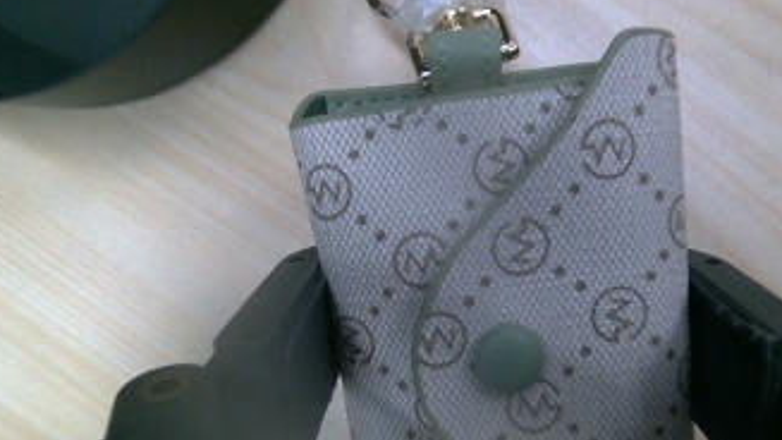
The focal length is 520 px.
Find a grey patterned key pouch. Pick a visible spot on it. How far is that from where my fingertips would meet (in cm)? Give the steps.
Where the fingertips would meet: pixel (492, 278), depth ≈ 11.2 cm
Grey patterned key pouch: pixel (491, 182), depth ≈ 7.4 cm
Forward = object depth - fingertip depth = 7.4 - 11.2 = -3.8 cm
Right of the fingertips ≈ -0.3 cm
Down from the fingertips ≈ -1.6 cm
Distance = √(forward² + right² + down²) = √((-3.8)² + (-0.3)² + (-1.6)²) = 4.1 cm
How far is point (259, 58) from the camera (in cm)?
12.0
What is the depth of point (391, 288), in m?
0.078
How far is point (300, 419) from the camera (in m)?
0.074
